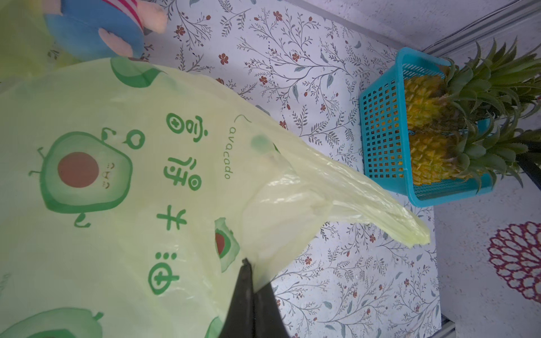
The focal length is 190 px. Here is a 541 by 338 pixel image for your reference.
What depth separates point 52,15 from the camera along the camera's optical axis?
16.3cm

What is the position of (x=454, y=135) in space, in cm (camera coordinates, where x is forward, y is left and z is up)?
(30.7, -32.0, 4.8)

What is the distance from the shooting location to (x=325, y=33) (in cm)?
38.3

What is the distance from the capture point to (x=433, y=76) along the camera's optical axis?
1.073 ft

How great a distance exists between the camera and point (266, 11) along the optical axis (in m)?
0.331

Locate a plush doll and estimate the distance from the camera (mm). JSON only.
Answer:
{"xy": [96, 29], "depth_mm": 180}

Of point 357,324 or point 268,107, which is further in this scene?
point 357,324

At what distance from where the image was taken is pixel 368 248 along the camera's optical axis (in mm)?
403

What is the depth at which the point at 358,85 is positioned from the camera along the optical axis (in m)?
0.416

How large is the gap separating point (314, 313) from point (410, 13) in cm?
66.1

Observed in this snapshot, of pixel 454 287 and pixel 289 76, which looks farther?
pixel 454 287

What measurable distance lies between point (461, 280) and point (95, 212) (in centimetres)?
84.2

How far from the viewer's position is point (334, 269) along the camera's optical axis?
1.198 ft

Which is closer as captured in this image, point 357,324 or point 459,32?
point 357,324

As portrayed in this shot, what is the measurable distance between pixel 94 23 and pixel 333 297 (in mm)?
503

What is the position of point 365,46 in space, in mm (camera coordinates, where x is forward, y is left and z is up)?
(430, -247, 258)

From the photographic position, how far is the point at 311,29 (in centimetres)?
36.9

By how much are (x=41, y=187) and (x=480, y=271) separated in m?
0.878
